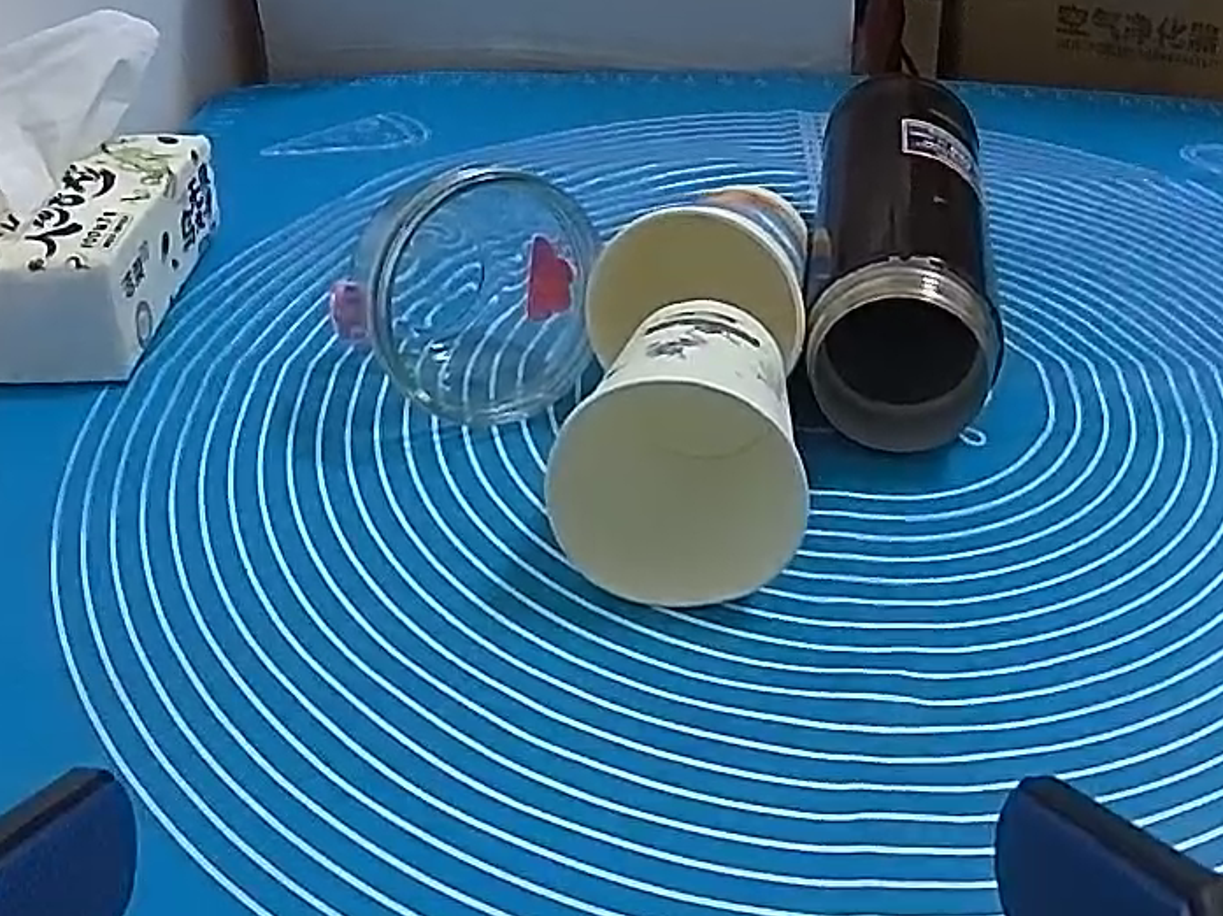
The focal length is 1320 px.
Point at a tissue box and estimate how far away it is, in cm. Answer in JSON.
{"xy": [62, 258], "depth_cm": 45.3}
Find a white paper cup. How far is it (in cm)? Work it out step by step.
Pixel: (685, 469)
Edge pixels: (549, 468), (794, 442)
Size in the image = √((794 − 549)² + (468 − 442)²) = 246 px
True size ≈ 6.6 cm
Distance = focal length × true size ÷ size in the image = 1320 × 6.6 ÷ 246 = 35.4 cm
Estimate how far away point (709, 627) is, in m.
0.358
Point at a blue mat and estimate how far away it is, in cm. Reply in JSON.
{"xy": [1185, 662], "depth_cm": 33.4}
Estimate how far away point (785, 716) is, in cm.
32.7
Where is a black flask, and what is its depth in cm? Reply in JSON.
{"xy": [899, 293], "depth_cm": 38.6}
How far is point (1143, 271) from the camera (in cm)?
52.8
